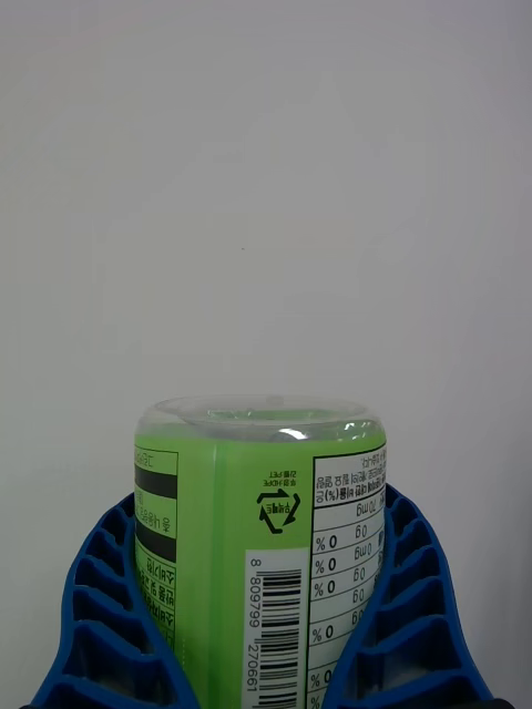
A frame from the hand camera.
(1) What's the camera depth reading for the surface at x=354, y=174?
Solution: Roughly 282 millimeters from the viewpoint.
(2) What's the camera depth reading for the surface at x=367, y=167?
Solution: Roughly 286 millimeters from the viewpoint.
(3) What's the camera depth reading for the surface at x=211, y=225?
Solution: Roughly 234 millimeters from the viewpoint.
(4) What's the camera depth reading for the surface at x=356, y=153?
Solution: Roughly 286 millimeters from the viewpoint.
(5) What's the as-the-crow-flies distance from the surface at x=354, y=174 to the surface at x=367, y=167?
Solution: Looks like 12 millimeters.
